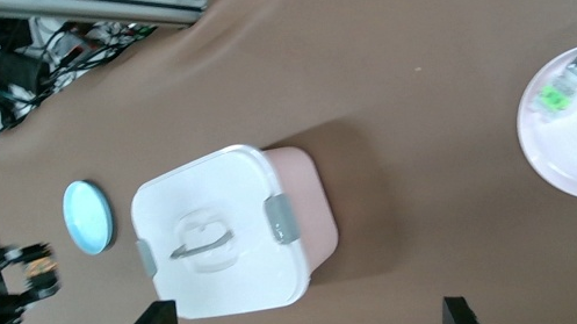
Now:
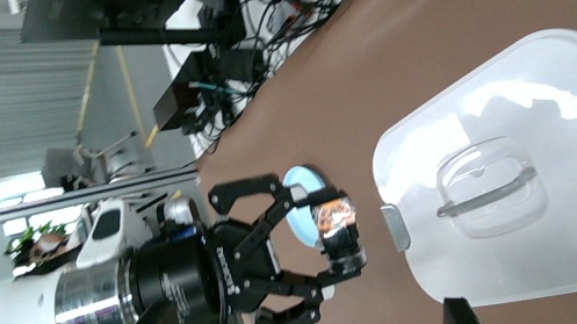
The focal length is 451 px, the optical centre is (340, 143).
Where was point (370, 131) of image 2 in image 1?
[146, 164]
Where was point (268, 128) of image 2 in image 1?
[52, 139]
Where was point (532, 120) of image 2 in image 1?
[231, 201]
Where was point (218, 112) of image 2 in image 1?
out of view
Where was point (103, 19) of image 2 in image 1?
out of view
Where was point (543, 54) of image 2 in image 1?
[238, 162]
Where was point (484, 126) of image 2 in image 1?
[205, 198]
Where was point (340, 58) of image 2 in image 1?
[123, 96]
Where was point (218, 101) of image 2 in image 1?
out of view
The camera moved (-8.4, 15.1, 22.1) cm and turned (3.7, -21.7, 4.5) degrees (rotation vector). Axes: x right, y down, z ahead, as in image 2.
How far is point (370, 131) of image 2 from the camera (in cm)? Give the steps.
Same point in image 1: (146, 164)
Lens distortion: small
Without the rotation = (146, 164) rotated by (-3.7, 21.7, -4.5) degrees = (330, 198)
Parallax in y = 198 - 131 = 67 px
Pixels from centre = 198 - 143 = 55 px
Depth = (focal length * move down - pixels from centre * move ahead) / parallax = (451 * 15.1 - 55 * 22.1) / 67 = (6810.1 - 1215.5) / 67 = 5594.6 / 67 = 83.5 cm
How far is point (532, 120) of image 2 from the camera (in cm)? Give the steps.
Same point in image 1: (231, 201)
Lens distortion: small
Without the rotation = (231, 201) rotated by (-3.7, 21.7, -4.5) degrees = (410, 232)
Parallax in x = 410 - 532 = -122 px
Pixels from centre = 410 - 340 = 70 px
Depth = (focal length * move right - pixels from centre * move ahead) / parallax = (451 * (-8.4) - 70 * 22.1) / (-122) = (-3788.4 - 1547) / (-122) = -5335.4 / (-122) = 43.7 cm
